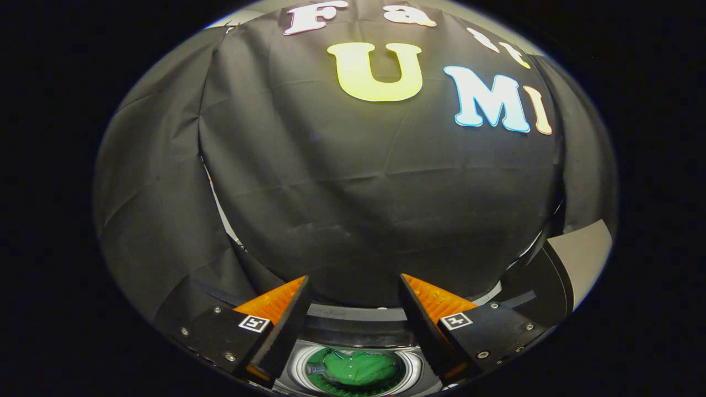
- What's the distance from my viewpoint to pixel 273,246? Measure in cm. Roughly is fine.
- 58 centimeters
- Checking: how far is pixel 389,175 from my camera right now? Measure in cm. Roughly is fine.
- 57 centimeters
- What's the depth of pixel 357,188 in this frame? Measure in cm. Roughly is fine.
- 57 centimeters
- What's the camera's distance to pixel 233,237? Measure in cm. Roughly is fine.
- 54 centimeters
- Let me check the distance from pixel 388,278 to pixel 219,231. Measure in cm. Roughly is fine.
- 69 centimeters
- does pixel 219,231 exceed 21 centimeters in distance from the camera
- yep
